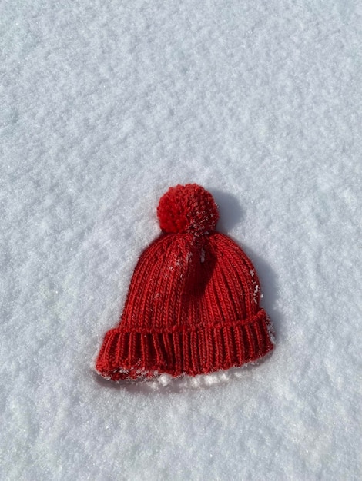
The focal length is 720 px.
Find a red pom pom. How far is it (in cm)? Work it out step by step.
Position in the image: (187, 210)
Edges: (157, 207), (218, 213)
Span in pixels = sqrt((218 - 157)^2 + (213 - 207)^2) = 61 px
Real span: about 8.2 cm
Distance = focal length * real span / span in pixels = 720 * 8.2 / 61 = 96.8 cm
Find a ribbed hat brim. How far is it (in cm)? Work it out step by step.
Position in the image: (184, 349)
Edges: (98, 359), (270, 336)
Span in pixels = sqrt((270 - 98)^2 + (359 - 336)^2) = 174 px
Real span: about 22.5 cm
Distance = focal length * real span / span in pixels = 720 * 22.5 / 174 = 93.1 cm
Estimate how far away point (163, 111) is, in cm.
105.8
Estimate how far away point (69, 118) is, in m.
1.033
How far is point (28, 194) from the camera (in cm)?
98.6
